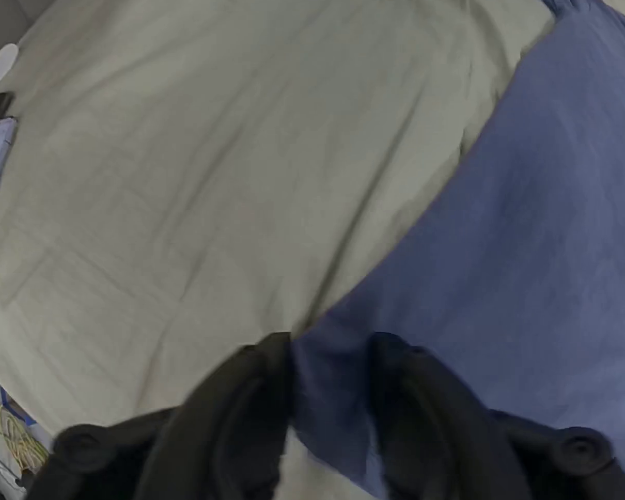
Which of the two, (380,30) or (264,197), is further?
(380,30)

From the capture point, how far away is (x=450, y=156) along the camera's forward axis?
13.2 centimetres

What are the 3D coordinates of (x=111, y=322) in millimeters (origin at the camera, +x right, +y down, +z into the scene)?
(-96, 37, 120)

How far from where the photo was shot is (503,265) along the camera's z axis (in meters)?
0.12

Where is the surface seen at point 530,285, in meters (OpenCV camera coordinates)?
(0.110, 0.022, 0.123)

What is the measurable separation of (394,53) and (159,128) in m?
0.15

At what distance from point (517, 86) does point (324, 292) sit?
18.0cm

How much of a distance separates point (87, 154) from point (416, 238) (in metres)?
0.19

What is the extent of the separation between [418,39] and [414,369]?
0.19m

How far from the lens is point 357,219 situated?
12.7cm

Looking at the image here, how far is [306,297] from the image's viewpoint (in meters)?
0.12

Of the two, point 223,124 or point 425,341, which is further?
point 223,124

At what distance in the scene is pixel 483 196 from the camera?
0.421ft

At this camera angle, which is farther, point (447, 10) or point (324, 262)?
point (447, 10)

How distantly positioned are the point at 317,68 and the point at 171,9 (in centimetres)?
15.6

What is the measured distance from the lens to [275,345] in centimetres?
10.8

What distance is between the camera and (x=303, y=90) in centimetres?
14.3

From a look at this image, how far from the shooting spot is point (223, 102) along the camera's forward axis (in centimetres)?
14.3

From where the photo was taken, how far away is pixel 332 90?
0.14 metres

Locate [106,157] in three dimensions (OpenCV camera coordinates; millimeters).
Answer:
(-121, -49, 139)

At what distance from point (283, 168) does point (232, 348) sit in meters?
0.08
